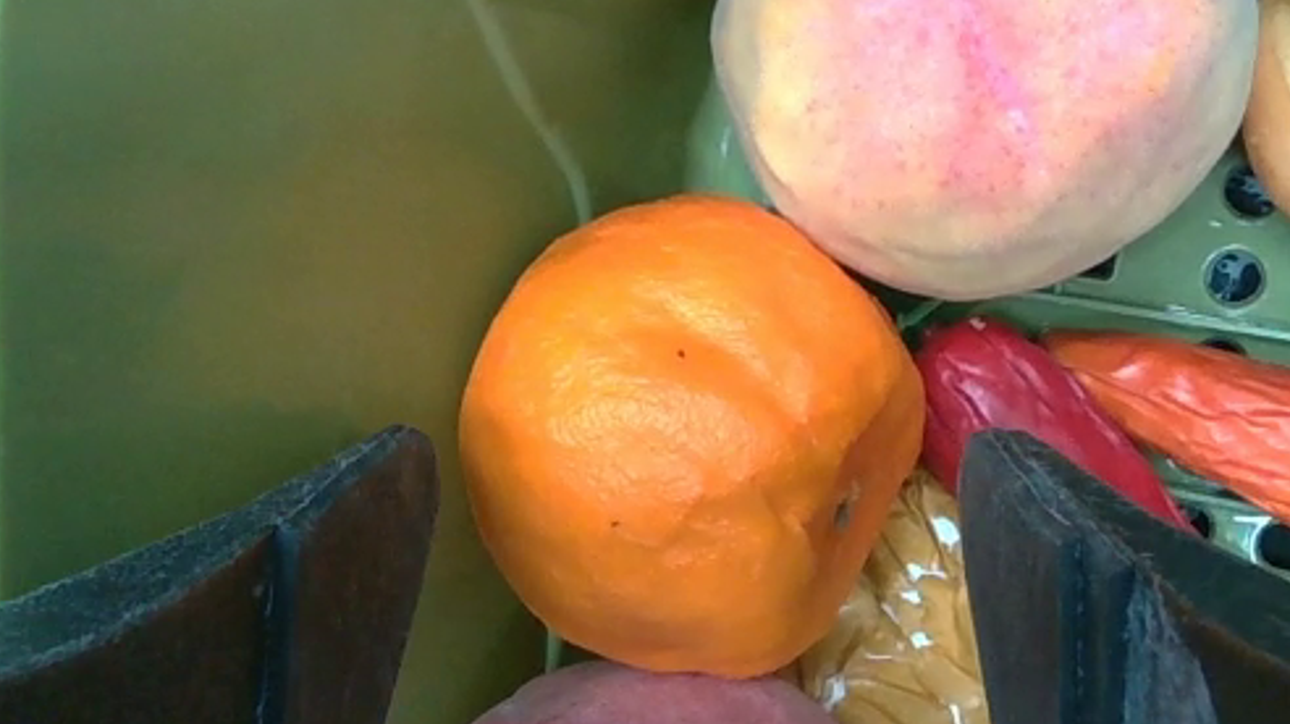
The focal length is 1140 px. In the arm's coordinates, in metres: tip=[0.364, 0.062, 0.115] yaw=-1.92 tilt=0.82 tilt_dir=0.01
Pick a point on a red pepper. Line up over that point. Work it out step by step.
Red pepper: at (997, 384)
Where the gripper would land: (693, 449)
Gap right in the image ~ 0.033 m
Gap up in the image ~ 0.001 m
Image right, in the arm's axes = (cos(yaw), sin(yaw)) = (cos(-1.92), sin(-1.92)) = (-0.342, -0.940)
Image up, in the arm's axes = (-sin(yaw), cos(yaw)) = (0.940, -0.342)
Move = gap right * image right + gap up * image up = 0.033 * (-0.342, -0.940) + 0.001 * (0.940, -0.342) = (-0.010, -0.031) m
Goal = tip + move = (0.364, 0.062) + (-0.010, -0.031) = (0.354, 0.031) m
Length of the move = sqrt((-0.010)**2 + (-0.031)**2) = 0.033 m
Lined up before moving (within 0.02 m)? 0.033 >= 0.02, so no
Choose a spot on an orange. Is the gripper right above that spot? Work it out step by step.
Orange: at (696, 392)
Where the gripper would land: (693, 449)
Gap right in the image ~ 0.000 m
Gap up in the image ~ 0.008 m
Image right, in the arm's axes = (cos(yaw), sin(yaw)) = (cos(-1.92), sin(-1.92)) = (-0.342, -0.940)
Image up, in the arm's axes = (-sin(yaw), cos(yaw)) = (0.940, -0.342)
Move = gap right * image right + gap up * image up = 0.000 * (-0.342, -0.940) + 0.008 * (0.940, -0.342) = (0.008, -0.003) m
Goal = tip + move = (0.364, 0.062) + (0.008, -0.003) = (0.372, 0.059) m
Length of the move = sqrt(0.008**2 + (-0.003)**2) = 0.009 m
Lined up (within 0.02 m)? 0.009 < 0.02, so yes
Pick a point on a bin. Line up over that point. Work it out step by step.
Bin: at (250, 190)
Where the gripper would land: (693, 449)
Gap right in the image ~ -0.034 m
Gap up in the image ~ 0.033 m
Image right, in the arm's axes = (cos(yaw), sin(yaw)) = (cos(-1.92), sin(-1.92)) = (-0.342, -0.940)
Image up, in the arm's axes = (-sin(yaw), cos(yaw)) = (0.940, -0.342)
Move = gap right * image right + gap up * image up = -0.034 * (-0.342, -0.940) + 0.033 * (0.940, -0.342) = (0.043, 0.021) m
Goal = tip + move = (0.364, 0.062) + (0.043, 0.021) = (0.407, 0.083) m
Length of the move = sqrt(0.043**2 + 0.021**2) = 0.048 m
Lined up before moving (within 0.02 m)? 0.048 >= 0.02, so no
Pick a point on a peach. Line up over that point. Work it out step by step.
Peach: at (981, 30)
Where the gripper would land: (693, 449)
Gap right in the image ~ 0.035 m
Gap up in the image ~ 0.053 m
Image right, in the arm's axes = (cos(yaw), sin(yaw)) = (cos(-1.92), sin(-1.92)) = (-0.342, -0.940)
Image up, in the arm's axes = (-sin(yaw), cos(yaw)) = (0.940, -0.342)
Move = gap right * image right + gap up * image up = 0.035 * (-0.342, -0.940) + 0.053 * (0.940, -0.342) = (0.038, -0.051) m
Goal = tip + move = (0.364, 0.062) + (0.038, -0.051) = (0.402, 0.011) m
Length of the move = sqrt(0.038**2 + (-0.051)**2) = 0.064 m
Lined up before moving (within 0.02 m)? 0.064 >= 0.02, so no
